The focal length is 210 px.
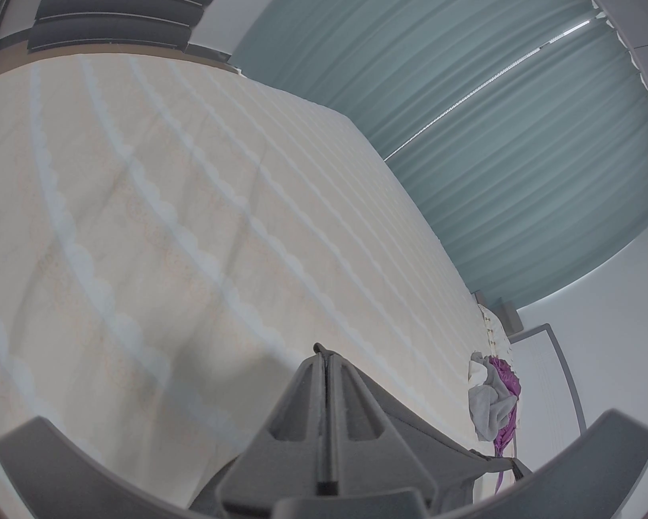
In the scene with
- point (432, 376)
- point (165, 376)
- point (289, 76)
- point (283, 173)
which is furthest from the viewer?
point (289, 76)

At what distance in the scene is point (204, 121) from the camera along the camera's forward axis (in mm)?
225

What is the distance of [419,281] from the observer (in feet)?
1.651

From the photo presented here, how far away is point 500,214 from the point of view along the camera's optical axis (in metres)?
1.155

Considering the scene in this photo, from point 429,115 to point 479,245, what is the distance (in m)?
0.988

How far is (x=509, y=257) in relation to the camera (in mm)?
1259

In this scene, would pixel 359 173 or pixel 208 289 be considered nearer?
pixel 208 289

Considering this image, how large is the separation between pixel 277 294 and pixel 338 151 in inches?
19.54

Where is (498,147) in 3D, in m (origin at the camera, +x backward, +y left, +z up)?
(-0.963, -1.112, 0.703)

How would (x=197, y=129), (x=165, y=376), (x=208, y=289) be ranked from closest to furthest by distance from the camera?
(x=165, y=376) < (x=208, y=289) < (x=197, y=129)

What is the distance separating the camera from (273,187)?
265 mm

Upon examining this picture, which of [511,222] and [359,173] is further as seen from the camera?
[511,222]

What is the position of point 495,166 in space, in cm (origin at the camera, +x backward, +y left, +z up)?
(-102.6, -111.7, 59.9)

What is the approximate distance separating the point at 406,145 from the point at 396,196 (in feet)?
2.221

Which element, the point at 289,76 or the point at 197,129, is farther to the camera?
the point at 289,76

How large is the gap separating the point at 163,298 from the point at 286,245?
138 mm

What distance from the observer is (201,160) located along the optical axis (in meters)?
0.197

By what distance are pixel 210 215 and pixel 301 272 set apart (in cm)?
11.1

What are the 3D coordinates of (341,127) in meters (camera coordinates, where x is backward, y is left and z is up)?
(-0.767, -0.070, 0.546)

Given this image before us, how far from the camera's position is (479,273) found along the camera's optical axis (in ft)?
4.701

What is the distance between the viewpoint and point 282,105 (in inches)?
17.43

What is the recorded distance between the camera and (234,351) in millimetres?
142

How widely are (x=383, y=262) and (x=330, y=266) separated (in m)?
0.166
